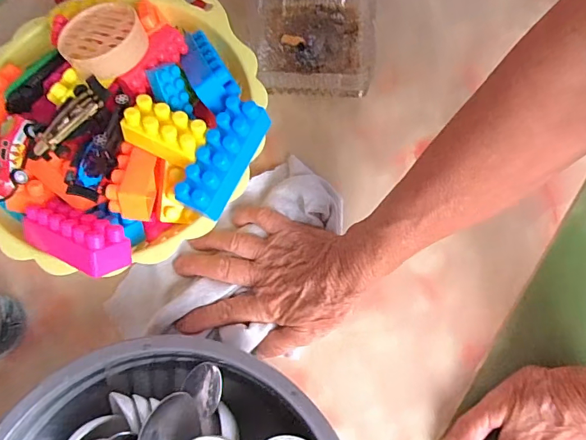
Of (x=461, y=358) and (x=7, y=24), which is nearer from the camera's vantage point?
(x=461, y=358)

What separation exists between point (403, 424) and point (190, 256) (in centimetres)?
21.6

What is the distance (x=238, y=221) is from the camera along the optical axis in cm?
37.7

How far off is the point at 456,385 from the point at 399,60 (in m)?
0.29

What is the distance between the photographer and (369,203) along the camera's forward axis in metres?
0.39

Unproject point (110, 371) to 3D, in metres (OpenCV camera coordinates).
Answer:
(-0.129, 0.107, 0.304)

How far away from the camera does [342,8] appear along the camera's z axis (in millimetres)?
435

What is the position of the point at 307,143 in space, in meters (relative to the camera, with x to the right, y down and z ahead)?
(0.014, -0.071, 0.404)

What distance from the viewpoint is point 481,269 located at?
14.32 inches

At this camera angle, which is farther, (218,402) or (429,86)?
(429,86)

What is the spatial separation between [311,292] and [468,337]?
0.459ft

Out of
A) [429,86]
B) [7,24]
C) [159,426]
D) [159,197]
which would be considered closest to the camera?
[159,426]

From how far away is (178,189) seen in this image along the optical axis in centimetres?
30.2

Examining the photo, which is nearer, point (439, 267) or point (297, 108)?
point (439, 267)

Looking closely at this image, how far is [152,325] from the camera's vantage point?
0.34 metres

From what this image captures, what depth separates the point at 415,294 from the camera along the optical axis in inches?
14.15

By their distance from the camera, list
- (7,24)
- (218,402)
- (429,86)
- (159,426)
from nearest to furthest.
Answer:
(159,426)
(218,402)
(429,86)
(7,24)

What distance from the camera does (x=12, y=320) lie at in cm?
37.3

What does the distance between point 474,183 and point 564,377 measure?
0.17m

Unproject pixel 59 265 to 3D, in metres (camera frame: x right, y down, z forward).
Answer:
(-0.169, 0.033, 0.312)

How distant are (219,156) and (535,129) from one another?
195 mm

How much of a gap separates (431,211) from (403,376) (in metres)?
0.15

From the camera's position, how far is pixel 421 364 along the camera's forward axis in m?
0.35
